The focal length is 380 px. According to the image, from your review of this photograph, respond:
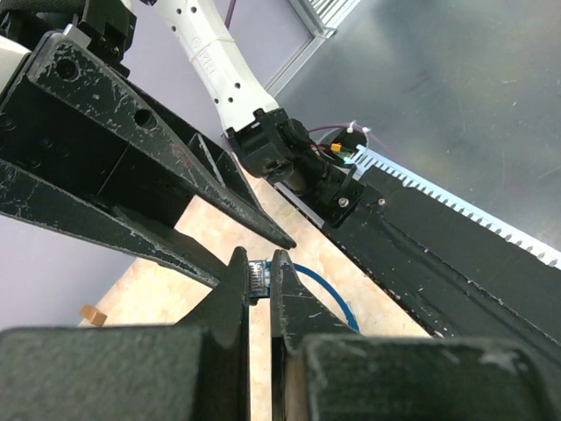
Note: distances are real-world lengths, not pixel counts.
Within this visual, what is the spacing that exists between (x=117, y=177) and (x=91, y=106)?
0.041m

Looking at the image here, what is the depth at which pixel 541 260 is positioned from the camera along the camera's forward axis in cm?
34.7

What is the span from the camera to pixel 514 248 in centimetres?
36.5

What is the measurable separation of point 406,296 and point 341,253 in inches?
4.09

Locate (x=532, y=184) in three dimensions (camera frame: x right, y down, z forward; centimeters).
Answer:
(25.2, -2.6, 38.8)

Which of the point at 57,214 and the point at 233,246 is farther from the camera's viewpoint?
the point at 233,246

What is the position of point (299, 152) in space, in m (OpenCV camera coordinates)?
(0.023, -0.074, 0.484)

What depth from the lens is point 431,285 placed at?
0.397 m

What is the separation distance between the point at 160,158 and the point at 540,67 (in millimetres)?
480

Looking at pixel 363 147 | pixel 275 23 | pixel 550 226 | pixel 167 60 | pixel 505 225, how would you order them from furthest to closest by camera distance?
pixel 275 23, pixel 167 60, pixel 363 147, pixel 505 225, pixel 550 226

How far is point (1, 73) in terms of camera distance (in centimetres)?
14.1

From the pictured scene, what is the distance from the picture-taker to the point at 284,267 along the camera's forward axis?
0.396ft

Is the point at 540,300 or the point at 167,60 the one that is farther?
the point at 167,60

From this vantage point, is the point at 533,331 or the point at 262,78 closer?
the point at 533,331

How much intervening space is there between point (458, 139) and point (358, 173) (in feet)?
0.424

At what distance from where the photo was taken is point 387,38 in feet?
2.124

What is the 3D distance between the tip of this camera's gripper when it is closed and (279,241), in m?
0.013

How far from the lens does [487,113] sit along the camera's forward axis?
1.506ft

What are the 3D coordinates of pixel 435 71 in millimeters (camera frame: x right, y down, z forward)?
(218, -197, 543)

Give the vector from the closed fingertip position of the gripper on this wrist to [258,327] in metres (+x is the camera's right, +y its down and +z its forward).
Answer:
(0.002, 0.004, -0.073)

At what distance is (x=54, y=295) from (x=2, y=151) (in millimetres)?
786

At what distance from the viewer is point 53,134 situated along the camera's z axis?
151 millimetres

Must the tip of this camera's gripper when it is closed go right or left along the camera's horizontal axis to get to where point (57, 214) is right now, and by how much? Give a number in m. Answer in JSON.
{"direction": "left", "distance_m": 0.084}

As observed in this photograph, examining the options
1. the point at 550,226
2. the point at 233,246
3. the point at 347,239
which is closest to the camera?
the point at 550,226

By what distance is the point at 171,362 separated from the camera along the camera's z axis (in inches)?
1.26

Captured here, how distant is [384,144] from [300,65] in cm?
33.2

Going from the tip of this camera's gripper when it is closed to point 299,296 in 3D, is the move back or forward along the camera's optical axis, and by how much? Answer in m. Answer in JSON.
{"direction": "back", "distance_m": 0.052}
